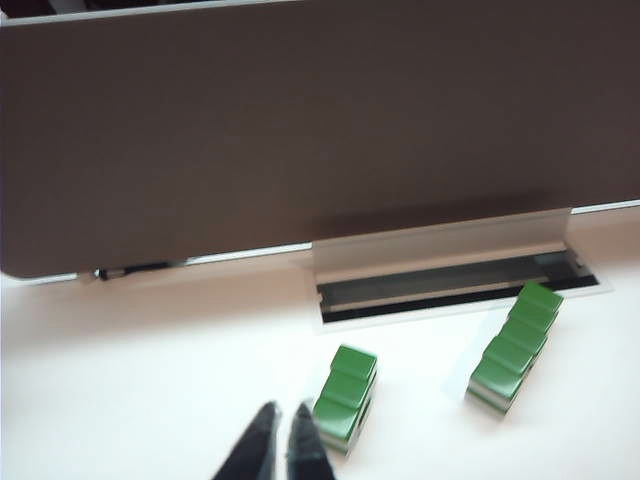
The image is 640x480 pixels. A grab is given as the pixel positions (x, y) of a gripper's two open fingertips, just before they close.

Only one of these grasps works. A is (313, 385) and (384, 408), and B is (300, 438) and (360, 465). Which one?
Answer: A

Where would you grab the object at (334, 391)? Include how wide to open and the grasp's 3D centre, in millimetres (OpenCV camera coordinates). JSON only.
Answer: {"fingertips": [[316, 395], [376, 413]], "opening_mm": 67, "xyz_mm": [18, 173, 481]}

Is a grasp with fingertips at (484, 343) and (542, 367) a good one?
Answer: Yes

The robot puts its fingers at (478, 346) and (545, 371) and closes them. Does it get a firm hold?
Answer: Yes

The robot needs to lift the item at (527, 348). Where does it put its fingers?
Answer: [[488, 337], [545, 367]]

